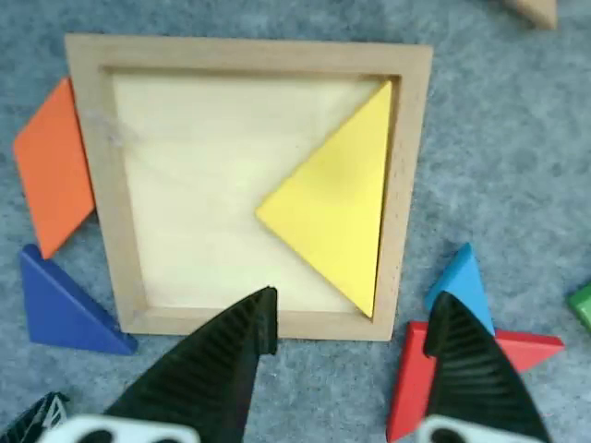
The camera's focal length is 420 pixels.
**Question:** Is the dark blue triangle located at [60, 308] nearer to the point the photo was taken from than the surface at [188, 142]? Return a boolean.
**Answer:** False

